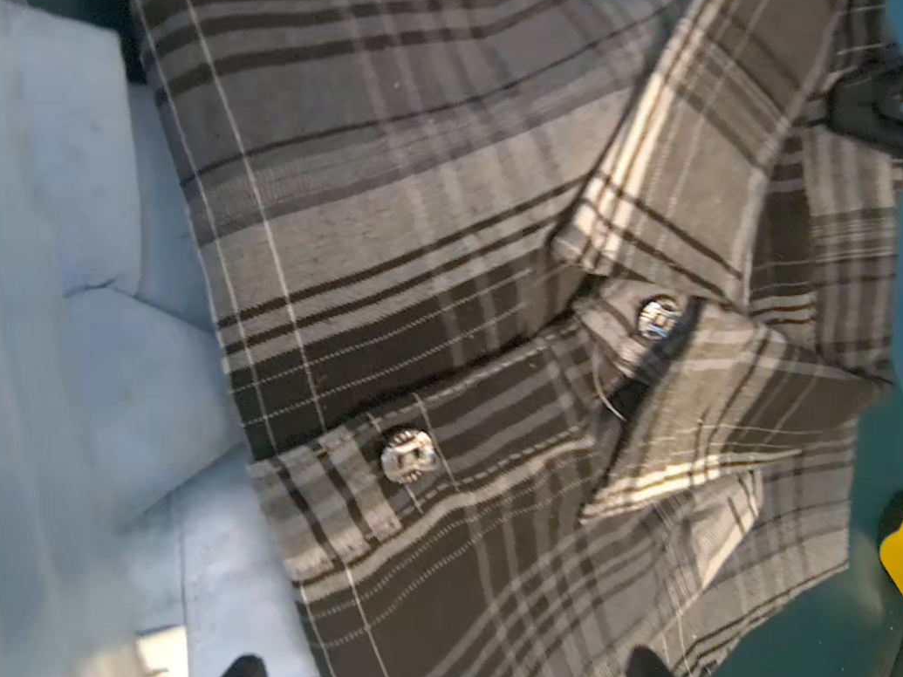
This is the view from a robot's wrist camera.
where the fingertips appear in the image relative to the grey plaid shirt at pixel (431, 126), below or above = below
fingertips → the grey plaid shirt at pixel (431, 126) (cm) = 10.4
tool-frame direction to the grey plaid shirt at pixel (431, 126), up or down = up
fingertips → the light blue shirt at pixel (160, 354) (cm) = 9.0
